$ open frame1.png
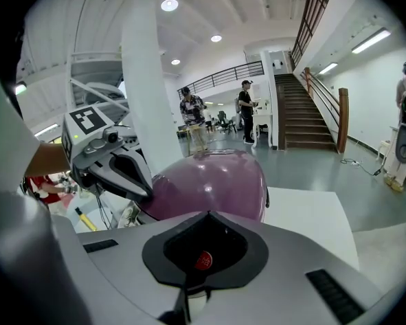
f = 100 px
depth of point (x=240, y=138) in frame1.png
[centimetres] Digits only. 335.1
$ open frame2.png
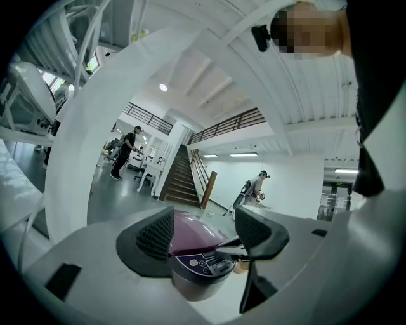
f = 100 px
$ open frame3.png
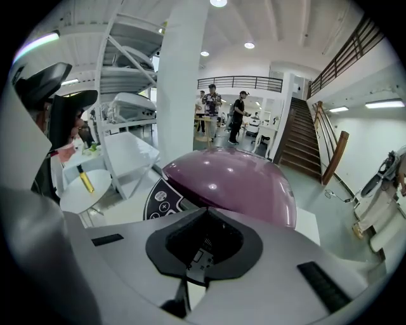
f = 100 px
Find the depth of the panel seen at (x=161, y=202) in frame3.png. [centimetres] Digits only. 12.8
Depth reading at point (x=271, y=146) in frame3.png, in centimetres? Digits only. 212.5
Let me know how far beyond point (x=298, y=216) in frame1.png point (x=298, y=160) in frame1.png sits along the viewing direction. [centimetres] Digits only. 113.0
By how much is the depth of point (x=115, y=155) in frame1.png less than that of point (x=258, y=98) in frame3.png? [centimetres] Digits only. 471.8
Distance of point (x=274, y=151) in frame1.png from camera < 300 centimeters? Yes.
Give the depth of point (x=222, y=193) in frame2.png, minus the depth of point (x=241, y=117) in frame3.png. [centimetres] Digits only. 148.4
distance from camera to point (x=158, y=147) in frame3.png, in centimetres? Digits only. 81.6
